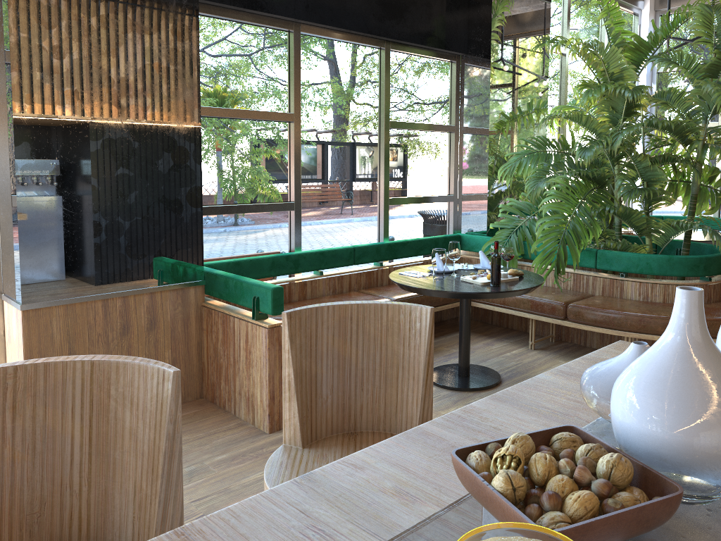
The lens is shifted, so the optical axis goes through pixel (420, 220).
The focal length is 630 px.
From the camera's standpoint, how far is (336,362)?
1934mm

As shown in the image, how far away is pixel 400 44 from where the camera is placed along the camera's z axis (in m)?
5.67

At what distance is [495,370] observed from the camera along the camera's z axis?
463 cm

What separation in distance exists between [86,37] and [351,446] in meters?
2.83

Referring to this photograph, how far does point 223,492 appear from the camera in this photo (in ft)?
9.63

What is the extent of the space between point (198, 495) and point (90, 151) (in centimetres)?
195

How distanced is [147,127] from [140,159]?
7.6 inches

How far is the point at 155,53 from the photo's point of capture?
12.2 feet

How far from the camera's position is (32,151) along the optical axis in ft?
10.8

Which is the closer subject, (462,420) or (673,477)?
(673,477)

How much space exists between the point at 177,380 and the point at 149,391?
0.29 ft

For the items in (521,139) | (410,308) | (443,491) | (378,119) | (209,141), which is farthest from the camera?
(521,139)

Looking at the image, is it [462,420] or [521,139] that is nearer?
[462,420]

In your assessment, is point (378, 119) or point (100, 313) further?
point (378, 119)

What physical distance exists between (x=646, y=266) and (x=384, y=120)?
100 inches

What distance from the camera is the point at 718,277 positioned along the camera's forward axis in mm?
5199

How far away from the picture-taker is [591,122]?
5.76 meters

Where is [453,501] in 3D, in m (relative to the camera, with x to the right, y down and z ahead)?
(0.05, 0.42, 0.94)

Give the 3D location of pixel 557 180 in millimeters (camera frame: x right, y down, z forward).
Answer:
(1186, -344, 5408)

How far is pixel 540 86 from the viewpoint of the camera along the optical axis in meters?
6.66

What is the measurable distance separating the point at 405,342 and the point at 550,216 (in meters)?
3.54

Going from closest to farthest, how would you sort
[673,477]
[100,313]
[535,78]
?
[673,477], [100,313], [535,78]

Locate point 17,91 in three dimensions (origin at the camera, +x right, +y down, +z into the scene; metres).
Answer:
(-2.08, -0.66, 3.23)
